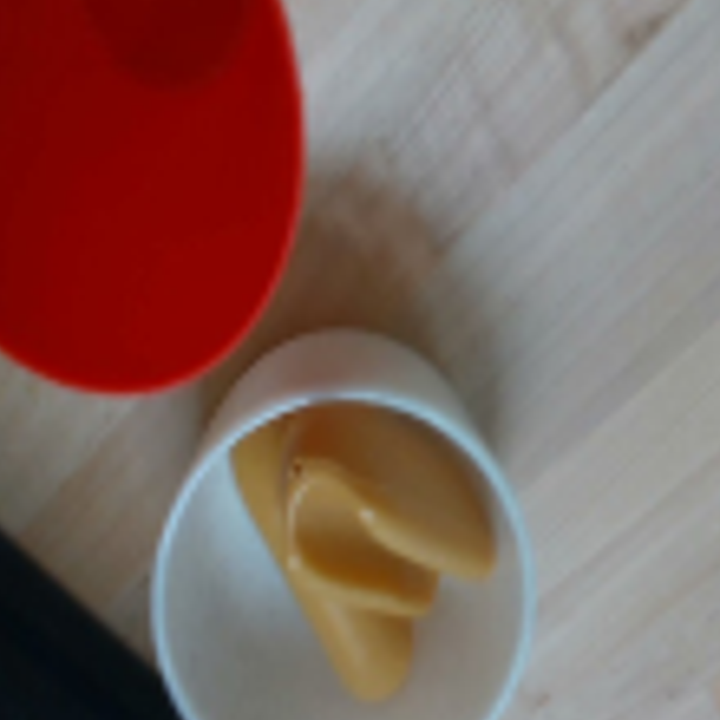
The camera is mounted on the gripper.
The depth of point (317,121) is 9.0 inches.
The distance separating point (579,435) and point (657,88) is roughly 3.5 inches.
From the viewpoint of this photo, point (343,258) is 9.6 inches away.
Point (540,566) is farther from the camera than point (657,88) by 2.6 inches.
The estimated depth of point (579,435) from the camera is 10.7 inches.
Going straight from point (487,219) to point (317,121) covers 2.2 inches.
From where the picture was taken, point (468,238) is about 9.6 inches away.
